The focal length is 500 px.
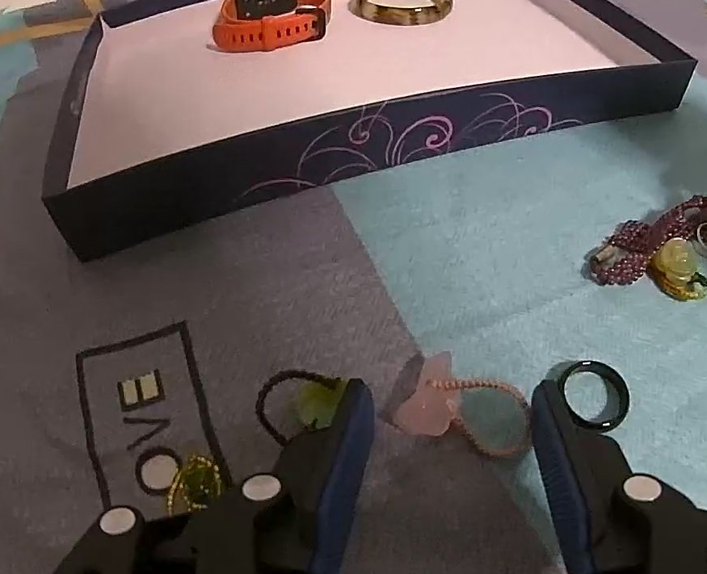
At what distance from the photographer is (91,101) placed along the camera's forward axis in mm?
225

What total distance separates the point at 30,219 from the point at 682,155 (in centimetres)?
30.0

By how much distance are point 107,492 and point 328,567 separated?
7.9 centimetres

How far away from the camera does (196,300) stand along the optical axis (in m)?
0.156

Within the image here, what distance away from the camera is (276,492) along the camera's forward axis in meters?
0.079

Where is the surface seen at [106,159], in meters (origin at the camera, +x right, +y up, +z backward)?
(-0.115, 0.055, -0.201)

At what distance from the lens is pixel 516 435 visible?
0.403 feet

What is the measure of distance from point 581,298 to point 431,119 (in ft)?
0.278

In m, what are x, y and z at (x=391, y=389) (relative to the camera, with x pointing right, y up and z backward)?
(0.010, -0.028, -0.134)

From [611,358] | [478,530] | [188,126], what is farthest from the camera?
[188,126]

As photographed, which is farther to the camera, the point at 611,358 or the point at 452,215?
the point at 452,215

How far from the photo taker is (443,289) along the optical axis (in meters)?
0.153

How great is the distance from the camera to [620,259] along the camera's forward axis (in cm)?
15.4

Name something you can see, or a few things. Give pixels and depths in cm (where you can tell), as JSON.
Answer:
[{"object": "gold chain", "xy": [193, 480]}, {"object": "orange watch", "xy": [274, 12]}, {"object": "pink pendant necklace", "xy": [427, 408]}, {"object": "dark blue box", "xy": [367, 153], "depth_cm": 17.9}, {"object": "dark ring", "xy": [597, 404]}, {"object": "green-bead cord", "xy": [302, 408]}]

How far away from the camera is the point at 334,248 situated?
16.6 centimetres

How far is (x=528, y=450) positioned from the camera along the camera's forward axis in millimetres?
120

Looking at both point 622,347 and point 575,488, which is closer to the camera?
point 575,488

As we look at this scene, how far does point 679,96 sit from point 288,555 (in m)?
0.271
